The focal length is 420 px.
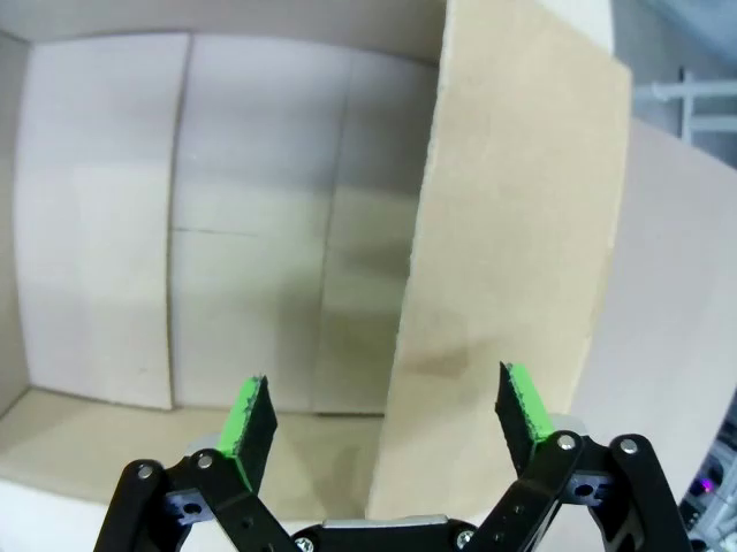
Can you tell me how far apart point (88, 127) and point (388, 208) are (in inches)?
7.90

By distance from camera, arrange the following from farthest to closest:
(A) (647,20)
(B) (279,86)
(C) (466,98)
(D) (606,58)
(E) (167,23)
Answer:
(A) (647,20), (B) (279,86), (E) (167,23), (D) (606,58), (C) (466,98)

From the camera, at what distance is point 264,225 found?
0.247 m

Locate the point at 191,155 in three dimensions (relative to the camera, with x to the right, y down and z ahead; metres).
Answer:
(-0.106, -0.077, 0.227)

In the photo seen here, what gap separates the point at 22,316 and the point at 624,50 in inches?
67.43

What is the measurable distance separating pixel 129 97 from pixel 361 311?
0.664 ft

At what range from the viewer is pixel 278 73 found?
0.738 ft

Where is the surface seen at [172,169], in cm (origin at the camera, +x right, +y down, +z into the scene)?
(-11.8, -6.9, 22.7)

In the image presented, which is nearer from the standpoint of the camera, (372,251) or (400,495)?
(400,495)

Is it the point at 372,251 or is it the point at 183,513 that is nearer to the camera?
the point at 183,513

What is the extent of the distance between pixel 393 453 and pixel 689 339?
1.321ft

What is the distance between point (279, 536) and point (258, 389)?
0.065 m

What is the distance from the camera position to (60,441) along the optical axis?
0.200m

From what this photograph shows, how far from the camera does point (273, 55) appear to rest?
8.71 inches

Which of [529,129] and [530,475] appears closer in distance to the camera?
[530,475]

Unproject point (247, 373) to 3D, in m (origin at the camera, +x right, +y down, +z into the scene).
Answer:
(-0.081, 0.059, 0.268)

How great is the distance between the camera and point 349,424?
282mm

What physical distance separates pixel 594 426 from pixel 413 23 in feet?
1.254

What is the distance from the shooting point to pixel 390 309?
10.82 inches

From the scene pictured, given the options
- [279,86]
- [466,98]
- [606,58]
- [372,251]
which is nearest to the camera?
[466,98]

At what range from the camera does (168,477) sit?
94 mm

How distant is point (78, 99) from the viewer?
0.200 m

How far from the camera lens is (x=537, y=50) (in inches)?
5.02
